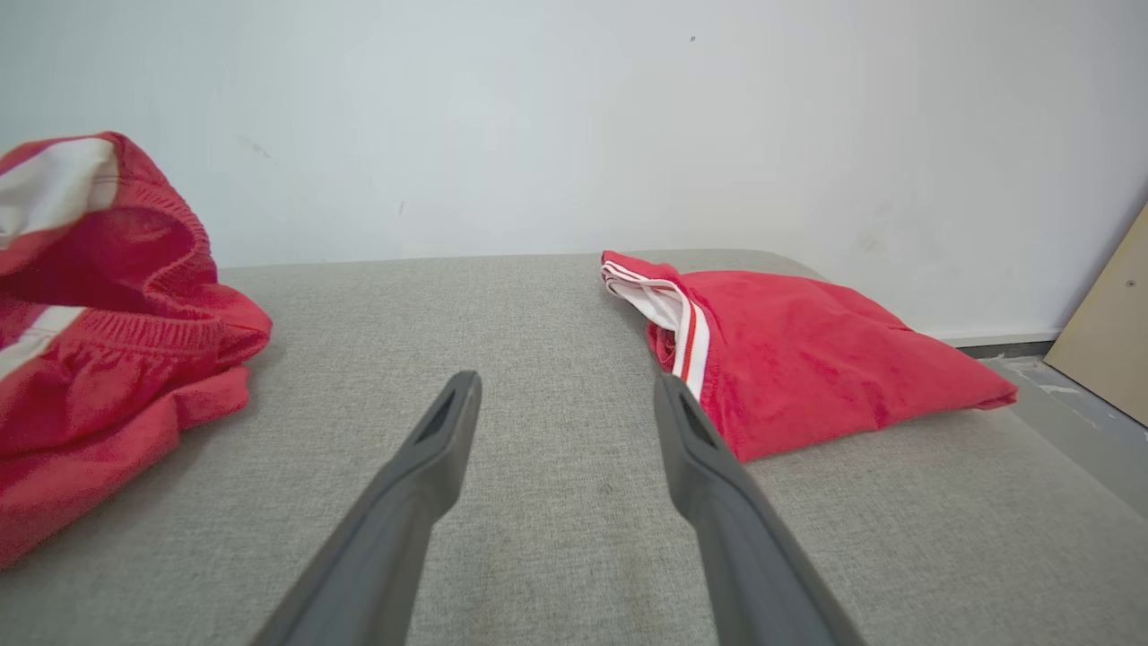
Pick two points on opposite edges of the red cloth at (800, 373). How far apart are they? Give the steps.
Real size ≈ 20.4 cm
Edge pixels: (654, 353), (1012, 402)
Size in the image = √((1012 − 654)² + (402 − 353)²) = 361 px
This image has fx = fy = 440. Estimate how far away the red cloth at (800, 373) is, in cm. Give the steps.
Depth = focal length × real size ÷ size in the image = 440 × 20.4 ÷ 361 = 24.9 cm
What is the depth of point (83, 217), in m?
0.187
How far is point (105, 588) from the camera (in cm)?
15.0
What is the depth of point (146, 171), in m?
0.205
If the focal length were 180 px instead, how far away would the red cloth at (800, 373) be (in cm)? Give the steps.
Depth = focal length × real size ÷ size in the image = 180 × 20.4 ÷ 361 = 10.2 cm
